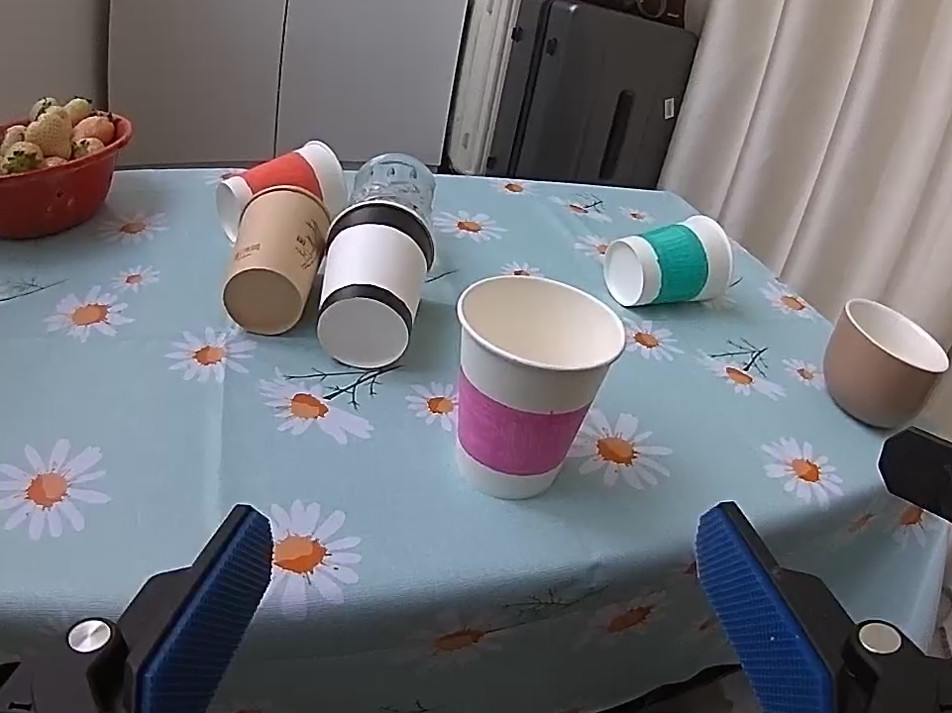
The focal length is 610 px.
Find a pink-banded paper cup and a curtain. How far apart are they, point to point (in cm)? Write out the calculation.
Pink-banded paper cup: at (529, 387), depth ≈ 24.9 cm
Curtain: at (930, 36), depth ≈ 75.3 cm
Difference across the image ≈ 94.0 cm
Depth difference = 75.3 - 24.9 = 50.4 cm
Distance = √(difference across the image² + depth difference²) = √(94.0² + 50.4²) = 106.7 cm
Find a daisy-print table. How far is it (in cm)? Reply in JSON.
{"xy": [109, 481], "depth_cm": 25.1}
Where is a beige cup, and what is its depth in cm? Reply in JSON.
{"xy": [881, 362], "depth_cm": 37.2}
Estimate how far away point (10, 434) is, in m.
0.25
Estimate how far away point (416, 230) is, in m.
0.39
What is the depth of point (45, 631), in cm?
18.6
